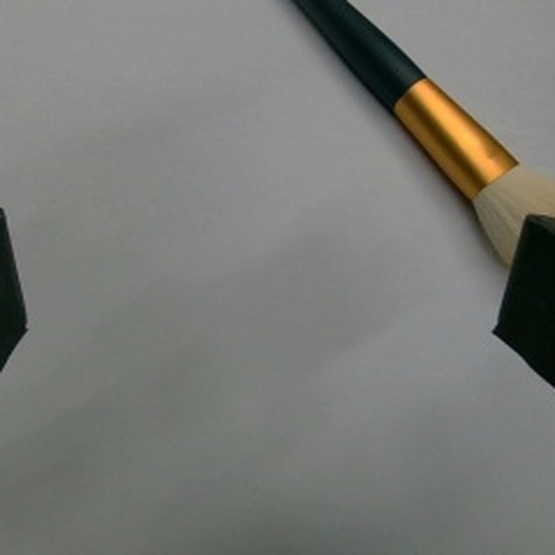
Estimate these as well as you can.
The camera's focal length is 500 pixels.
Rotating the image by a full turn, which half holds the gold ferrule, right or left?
right
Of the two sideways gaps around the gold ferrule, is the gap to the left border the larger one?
yes
